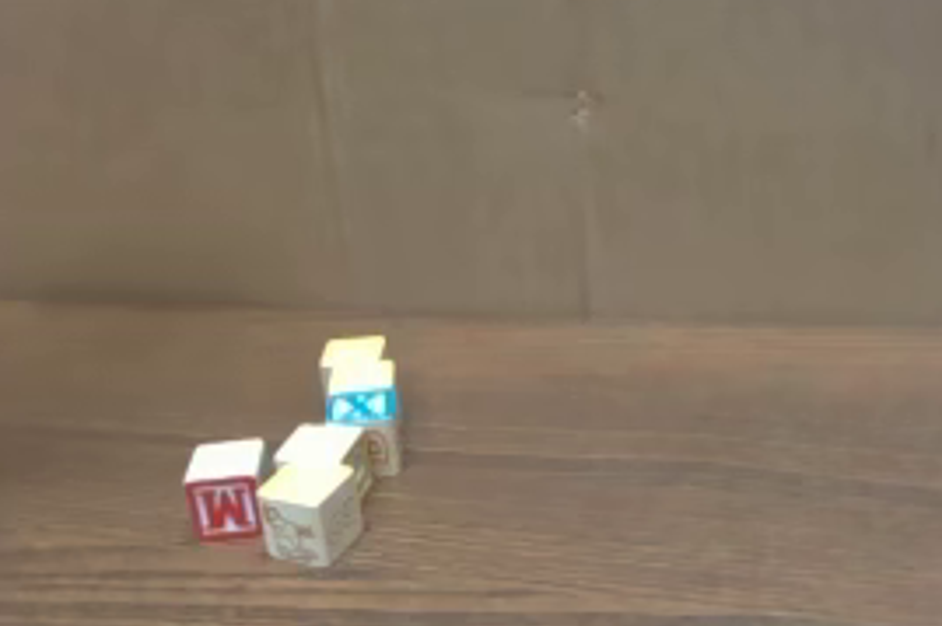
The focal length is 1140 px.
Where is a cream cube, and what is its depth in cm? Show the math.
Location: (313, 512)
Opposite edges: (311, 466), (311, 564)
Size in pixels = 564 - 466 = 98 px
Real size ~ 3.9 cm
Depth = focal length * real size / size in pixels = 1140 * 3.9 / 98 = 45.4 cm
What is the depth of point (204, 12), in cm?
65.2
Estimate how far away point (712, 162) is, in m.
0.589
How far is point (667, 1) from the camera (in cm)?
56.3
